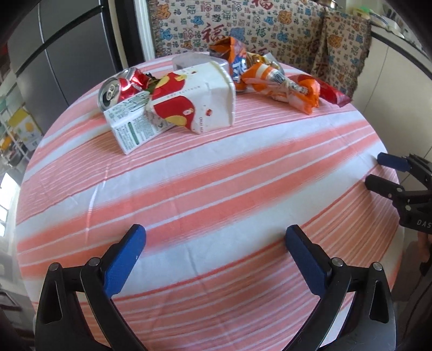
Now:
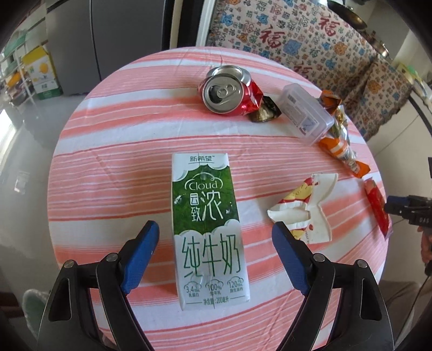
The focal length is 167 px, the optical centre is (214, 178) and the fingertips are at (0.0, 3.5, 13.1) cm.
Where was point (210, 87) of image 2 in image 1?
[102, 96]
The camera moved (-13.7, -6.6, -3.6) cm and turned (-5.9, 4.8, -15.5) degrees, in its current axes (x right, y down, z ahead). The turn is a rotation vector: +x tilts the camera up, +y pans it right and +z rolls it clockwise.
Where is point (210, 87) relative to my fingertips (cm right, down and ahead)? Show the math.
Match in image 1: (102, 96)
Lens distortion: too large to triangulate
Estimated depth ≈ 19.6 cm
Right of the camera ≈ -0.5 cm
Down from the camera ≈ -11.9 cm
From the fingertips = (right, down, depth) − fingertips = (-0.5, -11.9, 19.6) − (0.0, 3.5, 13.1) = (-0.5, -15.4, 6.5) cm
Is that point where the fingertips would close? no
